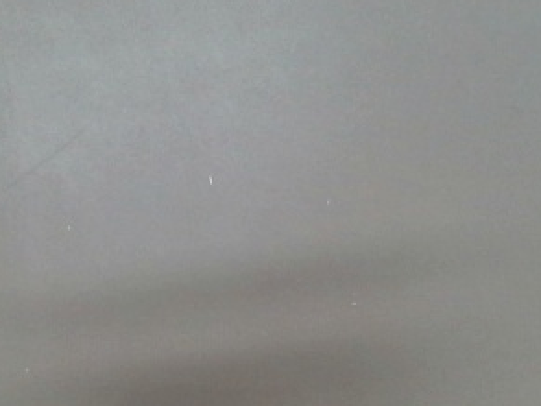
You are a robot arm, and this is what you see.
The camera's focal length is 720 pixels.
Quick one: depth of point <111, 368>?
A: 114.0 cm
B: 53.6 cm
B: 53.6 cm

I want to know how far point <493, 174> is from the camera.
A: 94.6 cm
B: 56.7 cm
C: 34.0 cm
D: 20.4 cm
B: 56.7 cm

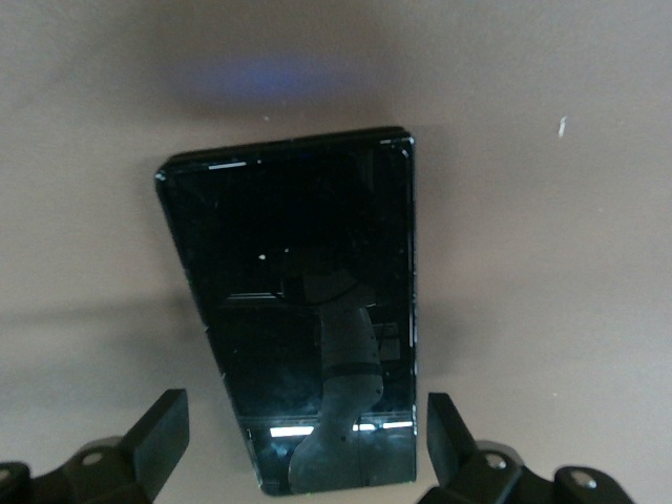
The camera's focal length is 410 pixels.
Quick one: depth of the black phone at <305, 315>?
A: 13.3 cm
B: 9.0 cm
A: 13.3 cm

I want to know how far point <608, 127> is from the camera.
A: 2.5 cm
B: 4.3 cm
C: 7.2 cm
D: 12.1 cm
D: 12.1 cm

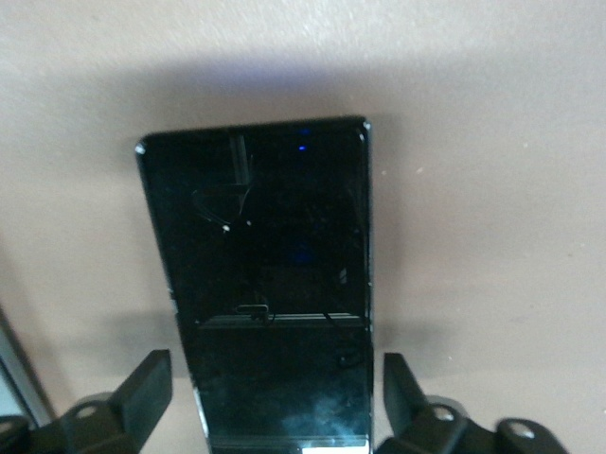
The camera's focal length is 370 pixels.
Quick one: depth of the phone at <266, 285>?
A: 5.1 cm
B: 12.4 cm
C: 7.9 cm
B: 12.4 cm

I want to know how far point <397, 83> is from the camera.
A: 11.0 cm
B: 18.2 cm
A: 11.0 cm

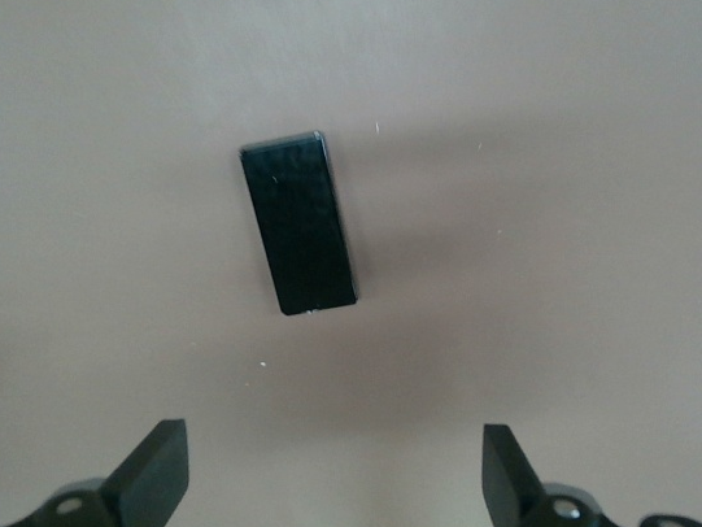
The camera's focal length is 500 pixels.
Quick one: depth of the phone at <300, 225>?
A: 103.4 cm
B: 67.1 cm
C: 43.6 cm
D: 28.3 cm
C: 43.6 cm

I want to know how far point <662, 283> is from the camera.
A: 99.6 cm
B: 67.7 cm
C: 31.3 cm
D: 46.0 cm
D: 46.0 cm

